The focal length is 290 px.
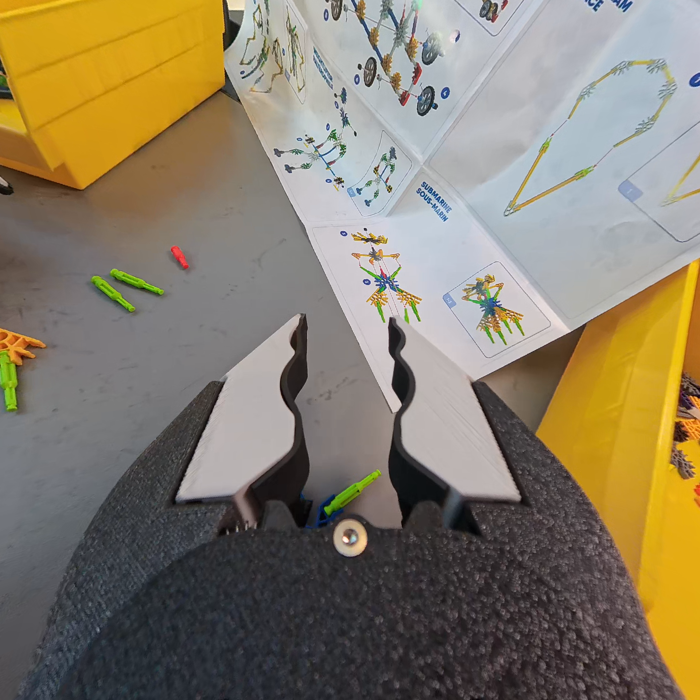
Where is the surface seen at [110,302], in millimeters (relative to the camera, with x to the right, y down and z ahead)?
(-162, -32, 199)

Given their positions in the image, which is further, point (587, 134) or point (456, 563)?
point (587, 134)

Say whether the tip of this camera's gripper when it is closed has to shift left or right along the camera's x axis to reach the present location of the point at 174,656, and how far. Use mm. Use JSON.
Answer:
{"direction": "left", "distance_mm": 24}

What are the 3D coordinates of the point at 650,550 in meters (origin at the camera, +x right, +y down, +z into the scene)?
(0.081, 0.054, 0.079)

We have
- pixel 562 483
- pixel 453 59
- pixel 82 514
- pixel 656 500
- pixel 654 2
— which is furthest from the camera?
pixel 453 59

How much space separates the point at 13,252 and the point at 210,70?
303 millimetres

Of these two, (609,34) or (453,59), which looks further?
(453,59)

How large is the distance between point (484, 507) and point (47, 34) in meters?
0.34

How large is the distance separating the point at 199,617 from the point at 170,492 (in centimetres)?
2.7

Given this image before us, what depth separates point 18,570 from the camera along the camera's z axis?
0.413ft

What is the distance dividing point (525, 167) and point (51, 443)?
34.6 cm

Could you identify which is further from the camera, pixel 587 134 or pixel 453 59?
pixel 453 59

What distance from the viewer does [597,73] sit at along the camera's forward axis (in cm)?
18.3

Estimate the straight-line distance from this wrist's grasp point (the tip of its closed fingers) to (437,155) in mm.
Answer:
192

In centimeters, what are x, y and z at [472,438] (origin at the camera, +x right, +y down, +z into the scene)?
(3.1, 2.3, 7.5)

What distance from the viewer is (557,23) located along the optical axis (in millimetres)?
186

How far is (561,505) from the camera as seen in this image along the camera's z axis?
0.06 meters

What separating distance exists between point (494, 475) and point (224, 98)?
498mm

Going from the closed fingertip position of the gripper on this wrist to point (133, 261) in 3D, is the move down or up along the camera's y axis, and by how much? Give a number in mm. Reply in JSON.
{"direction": "up", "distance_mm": 51}

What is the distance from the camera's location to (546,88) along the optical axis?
0.653 feet

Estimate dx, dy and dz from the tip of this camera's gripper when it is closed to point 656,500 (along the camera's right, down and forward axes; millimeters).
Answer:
(92, 59, -65)

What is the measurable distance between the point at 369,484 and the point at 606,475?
4.28 inches

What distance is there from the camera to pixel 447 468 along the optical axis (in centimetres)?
6.8

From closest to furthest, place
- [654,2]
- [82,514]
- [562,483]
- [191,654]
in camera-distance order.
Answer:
[191,654] → [562,483] → [82,514] → [654,2]

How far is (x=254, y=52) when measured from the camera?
39.6 cm

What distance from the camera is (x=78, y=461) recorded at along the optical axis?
150 millimetres

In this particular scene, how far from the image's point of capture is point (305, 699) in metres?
0.04
